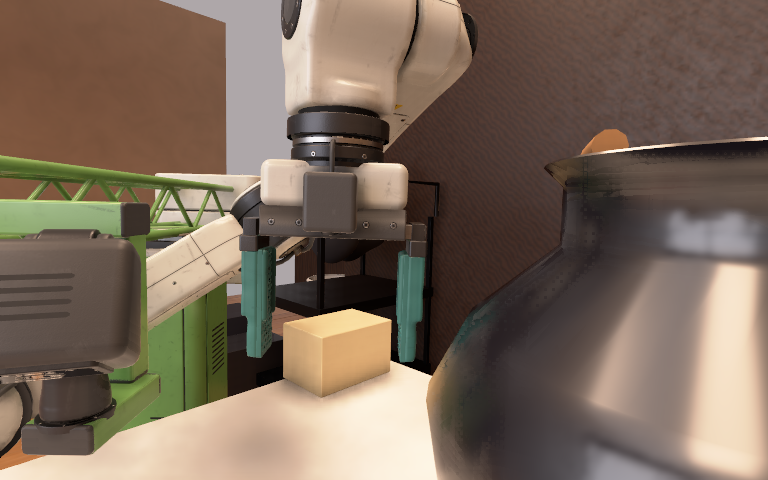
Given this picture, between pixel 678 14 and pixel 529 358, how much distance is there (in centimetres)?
186.2

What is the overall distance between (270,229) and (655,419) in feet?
0.726

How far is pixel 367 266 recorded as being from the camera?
266.2cm

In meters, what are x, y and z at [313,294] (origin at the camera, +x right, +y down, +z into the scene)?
(-0.336, 0.260, 1.997)

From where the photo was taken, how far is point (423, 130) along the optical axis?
7.558 feet

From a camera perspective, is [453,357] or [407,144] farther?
[407,144]

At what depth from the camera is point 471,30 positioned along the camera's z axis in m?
0.318

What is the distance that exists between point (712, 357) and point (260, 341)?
24.7 cm

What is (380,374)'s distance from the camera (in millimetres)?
614

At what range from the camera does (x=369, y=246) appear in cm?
218.7

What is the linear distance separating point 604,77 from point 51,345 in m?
1.910

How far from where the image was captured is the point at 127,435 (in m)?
0.442

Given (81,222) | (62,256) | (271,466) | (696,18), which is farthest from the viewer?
(696,18)

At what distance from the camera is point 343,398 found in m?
0.539

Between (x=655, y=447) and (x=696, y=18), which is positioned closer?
(x=655, y=447)

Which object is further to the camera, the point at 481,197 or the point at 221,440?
the point at 481,197

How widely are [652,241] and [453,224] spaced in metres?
2.055

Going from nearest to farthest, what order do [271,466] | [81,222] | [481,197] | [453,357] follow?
1. [453,357]
2. [81,222]
3. [271,466]
4. [481,197]

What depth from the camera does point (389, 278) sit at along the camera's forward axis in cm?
253.1

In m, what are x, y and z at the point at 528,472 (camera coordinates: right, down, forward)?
(0.046, 0.074, 0.133)

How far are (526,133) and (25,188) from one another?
4.430 metres

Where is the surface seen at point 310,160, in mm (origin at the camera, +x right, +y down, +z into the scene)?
(-47, -51, 266)

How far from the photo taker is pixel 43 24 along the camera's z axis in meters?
3.880
